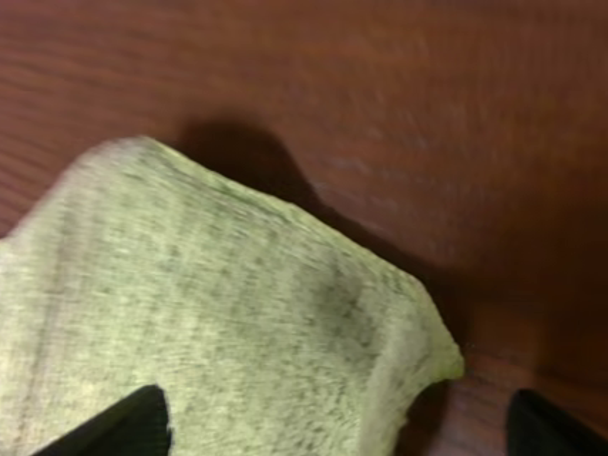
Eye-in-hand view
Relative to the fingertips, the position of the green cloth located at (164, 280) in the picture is higher.
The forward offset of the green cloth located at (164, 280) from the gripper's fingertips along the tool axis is 5.6 centimetres.
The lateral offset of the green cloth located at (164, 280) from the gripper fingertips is 5.3 centimetres to the left.
